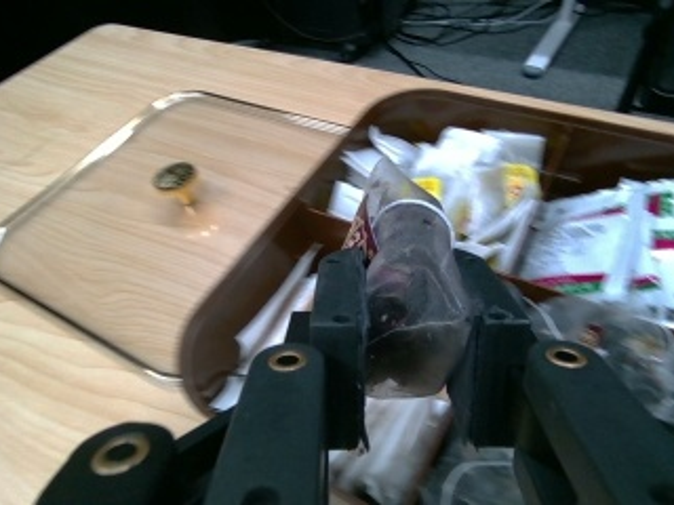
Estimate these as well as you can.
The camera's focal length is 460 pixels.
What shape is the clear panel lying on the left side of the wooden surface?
It is roughly rectangular with rounded corners.
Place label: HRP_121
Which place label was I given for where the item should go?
It's HRP_121.
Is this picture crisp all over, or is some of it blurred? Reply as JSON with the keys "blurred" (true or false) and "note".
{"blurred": true, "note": "Much of the scene looks soft or smeared."}
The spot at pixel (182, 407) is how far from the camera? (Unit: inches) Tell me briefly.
It's about 10.3 inches away.
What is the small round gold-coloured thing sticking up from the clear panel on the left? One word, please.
Knob
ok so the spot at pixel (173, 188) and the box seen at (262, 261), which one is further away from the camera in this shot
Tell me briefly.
My answer is the spot at pixel (173, 188).
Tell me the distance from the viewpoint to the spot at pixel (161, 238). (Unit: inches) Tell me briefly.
The camera is 13.8 inches from the spot at pixel (161, 238).
